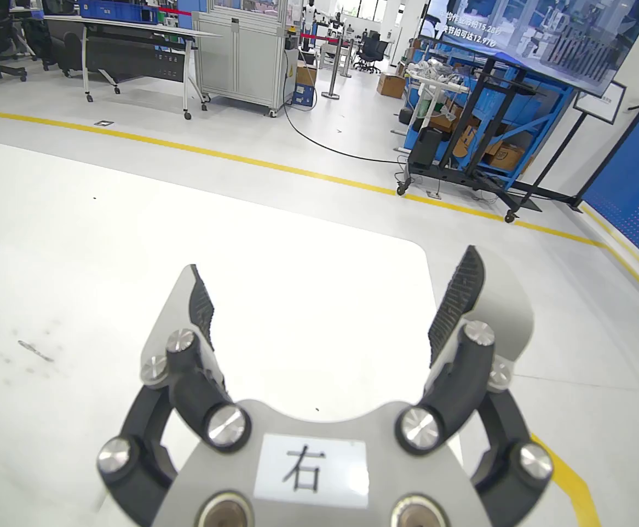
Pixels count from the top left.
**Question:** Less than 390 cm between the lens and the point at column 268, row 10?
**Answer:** Yes.

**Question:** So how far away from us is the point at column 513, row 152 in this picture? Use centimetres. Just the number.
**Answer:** 216.3

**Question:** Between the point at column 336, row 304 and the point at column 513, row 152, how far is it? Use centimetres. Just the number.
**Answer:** 265.9

